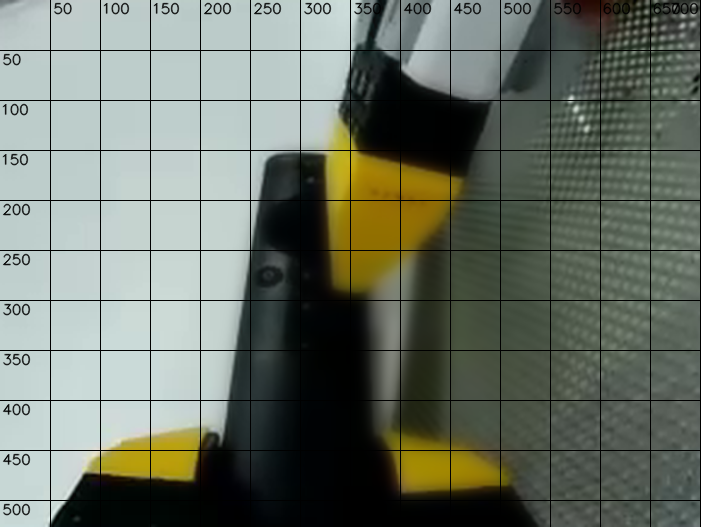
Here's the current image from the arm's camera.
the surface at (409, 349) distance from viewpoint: 162 millimeters.
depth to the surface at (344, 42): 328 millimeters.
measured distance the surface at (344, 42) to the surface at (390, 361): 250 millimeters.
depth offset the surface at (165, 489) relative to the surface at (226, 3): -297 millimeters.
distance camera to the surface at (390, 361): 157 millimeters.
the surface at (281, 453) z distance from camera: 108 millimeters.
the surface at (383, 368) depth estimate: 156 millimeters.
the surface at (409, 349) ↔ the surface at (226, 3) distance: 348 millimeters.
